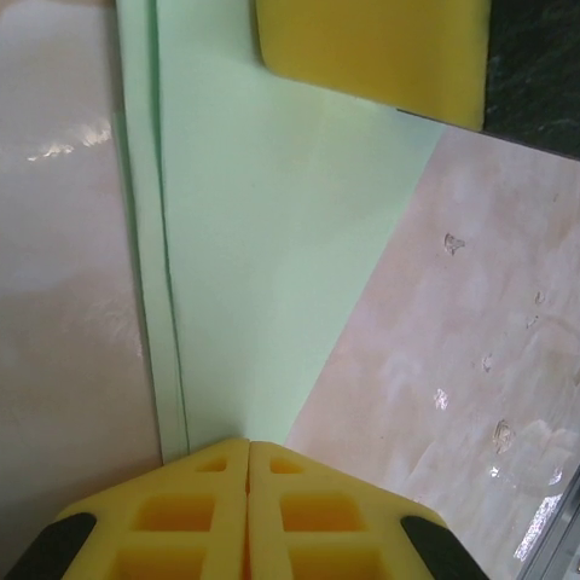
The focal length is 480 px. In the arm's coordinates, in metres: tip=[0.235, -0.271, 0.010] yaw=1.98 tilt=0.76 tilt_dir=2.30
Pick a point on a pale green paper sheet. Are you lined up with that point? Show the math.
Pale green paper sheet: pixel (291, 178)
Going straight down, the gripper lands at: (240, 462)
Gap right in the image: about 0.012 m
Gap up in the image: about 0.056 m
Image right, in the arm's axes = (cos(yaw), sin(yaw)) = (cos(1.98), sin(1.98)) = (-0.398, 0.917)
Image up, in the arm's axes = (-sin(yaw), cos(yaw)) = (-0.917, -0.398)
Move = gap right * image right + gap up * image up = 0.012 * (-0.398, 0.917) + 0.056 * (-0.917, -0.398) = (-0.056, -0.011) m
Target = tip + move = (0.235, -0.271) + (-0.056, -0.011) = (0.179, -0.282) m
Length of the move = sqrt((-0.056)^2 + (-0.011)^2) = 0.057 m
Lined up (within 0.02 m)? 0.057 >= 0.02, so no
